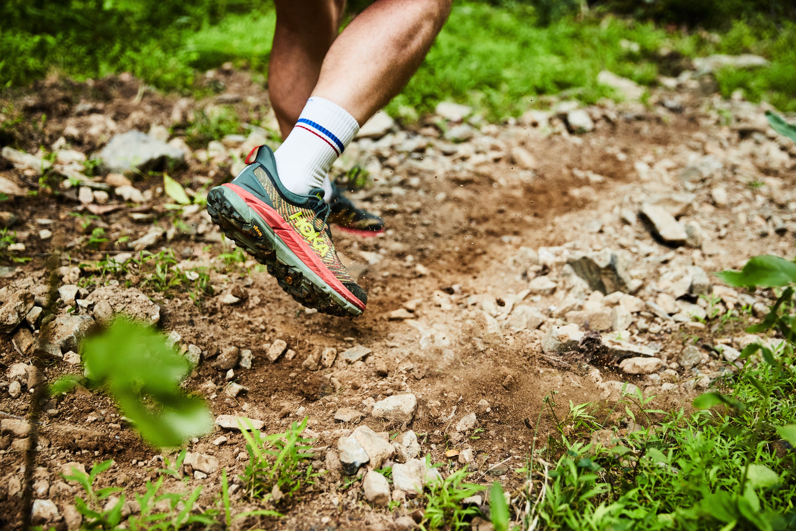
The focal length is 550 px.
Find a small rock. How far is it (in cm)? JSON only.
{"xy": [138, 154], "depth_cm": 117.0}
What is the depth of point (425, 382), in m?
0.782
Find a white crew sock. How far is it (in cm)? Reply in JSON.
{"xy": [314, 146], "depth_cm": 77.8}
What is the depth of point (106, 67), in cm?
146.0
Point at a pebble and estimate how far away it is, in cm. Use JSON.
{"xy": [664, 224], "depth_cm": 111.4}
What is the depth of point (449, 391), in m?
0.766
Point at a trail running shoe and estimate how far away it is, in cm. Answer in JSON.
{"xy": [287, 236], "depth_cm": 76.9}
